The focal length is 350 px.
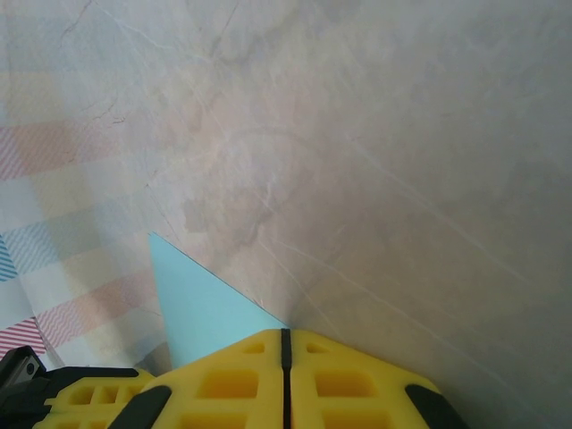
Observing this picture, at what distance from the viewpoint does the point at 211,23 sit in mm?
75

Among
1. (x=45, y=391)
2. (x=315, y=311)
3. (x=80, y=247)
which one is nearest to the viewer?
(x=315, y=311)

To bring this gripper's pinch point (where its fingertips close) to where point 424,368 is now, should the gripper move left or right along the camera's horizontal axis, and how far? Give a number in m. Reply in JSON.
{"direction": "right", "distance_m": 0.026}

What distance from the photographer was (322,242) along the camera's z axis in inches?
2.91

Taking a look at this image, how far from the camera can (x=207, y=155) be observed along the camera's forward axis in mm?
92

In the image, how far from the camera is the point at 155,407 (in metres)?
0.056

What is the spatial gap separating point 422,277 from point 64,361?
0.614 metres

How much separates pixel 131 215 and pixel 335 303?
100 millimetres

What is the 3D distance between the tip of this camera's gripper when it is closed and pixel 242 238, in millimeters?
31

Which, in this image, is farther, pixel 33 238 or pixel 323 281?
pixel 33 238

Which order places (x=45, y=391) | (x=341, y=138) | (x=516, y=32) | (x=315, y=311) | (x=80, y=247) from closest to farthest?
(x=516, y=32) < (x=341, y=138) < (x=315, y=311) < (x=45, y=391) < (x=80, y=247)

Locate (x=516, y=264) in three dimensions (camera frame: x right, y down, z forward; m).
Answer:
(0.033, 0.007, 0.049)

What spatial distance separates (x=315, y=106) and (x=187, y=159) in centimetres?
4.9

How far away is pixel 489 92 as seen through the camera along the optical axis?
45 millimetres

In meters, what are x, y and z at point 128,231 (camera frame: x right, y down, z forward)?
(-0.067, 0.007, 0.153)

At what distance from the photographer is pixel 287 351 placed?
75mm

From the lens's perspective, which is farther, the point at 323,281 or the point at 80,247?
the point at 80,247

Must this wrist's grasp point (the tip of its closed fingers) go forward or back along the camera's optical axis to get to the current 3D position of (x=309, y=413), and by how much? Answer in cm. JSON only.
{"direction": "back", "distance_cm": 3.9}

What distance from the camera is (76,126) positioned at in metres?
0.155

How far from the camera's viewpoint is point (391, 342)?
0.070 m

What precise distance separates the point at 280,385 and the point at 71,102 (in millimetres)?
148

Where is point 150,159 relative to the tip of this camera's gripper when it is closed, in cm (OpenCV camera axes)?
(-4.5, -5.4, 2.3)

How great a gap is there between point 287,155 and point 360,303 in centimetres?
3.4

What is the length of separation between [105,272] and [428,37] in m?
0.203

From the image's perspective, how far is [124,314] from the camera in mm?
202

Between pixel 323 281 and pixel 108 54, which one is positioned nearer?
pixel 323 281

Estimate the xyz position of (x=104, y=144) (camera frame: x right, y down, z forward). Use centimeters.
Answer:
(-7.1, -2.9, 14.0)
